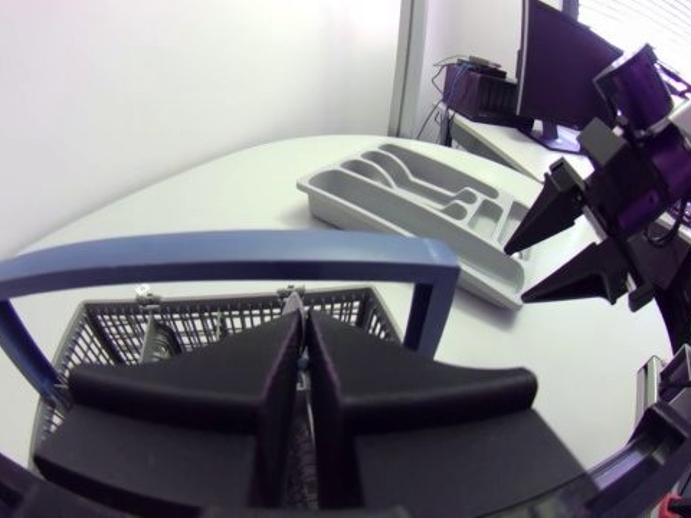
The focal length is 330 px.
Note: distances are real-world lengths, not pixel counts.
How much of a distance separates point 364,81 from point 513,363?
1.02m

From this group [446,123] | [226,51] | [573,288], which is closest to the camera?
[573,288]

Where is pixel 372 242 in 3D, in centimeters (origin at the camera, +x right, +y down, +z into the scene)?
(0.9, -0.5, 10.8)

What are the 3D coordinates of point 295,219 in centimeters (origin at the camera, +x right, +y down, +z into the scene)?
(-7.7, -6.1, 49.9)

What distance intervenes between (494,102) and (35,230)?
1466 mm

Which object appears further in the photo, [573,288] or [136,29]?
[136,29]

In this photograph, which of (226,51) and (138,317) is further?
(226,51)

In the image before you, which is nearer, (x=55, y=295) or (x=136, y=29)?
(x=55, y=295)

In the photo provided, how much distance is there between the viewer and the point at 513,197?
1.800ft

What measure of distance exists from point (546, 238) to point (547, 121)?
1.03m

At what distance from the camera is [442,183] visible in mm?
616

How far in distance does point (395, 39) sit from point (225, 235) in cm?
130.2

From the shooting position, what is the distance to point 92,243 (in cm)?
8.5

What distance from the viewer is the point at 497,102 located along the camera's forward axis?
1.10 meters

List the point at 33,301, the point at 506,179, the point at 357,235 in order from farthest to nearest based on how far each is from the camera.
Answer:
the point at 506,179 > the point at 33,301 > the point at 357,235

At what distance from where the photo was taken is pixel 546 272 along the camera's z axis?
451 mm

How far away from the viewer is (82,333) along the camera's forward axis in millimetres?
176

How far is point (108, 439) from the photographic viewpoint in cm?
3.1

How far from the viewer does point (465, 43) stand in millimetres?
1631

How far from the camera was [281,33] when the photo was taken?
0.65 m

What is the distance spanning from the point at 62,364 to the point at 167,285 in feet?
0.73

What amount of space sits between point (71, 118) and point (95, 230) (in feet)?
0.67

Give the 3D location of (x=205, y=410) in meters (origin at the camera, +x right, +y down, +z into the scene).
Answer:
(-0.018, 0.021, 0.038)
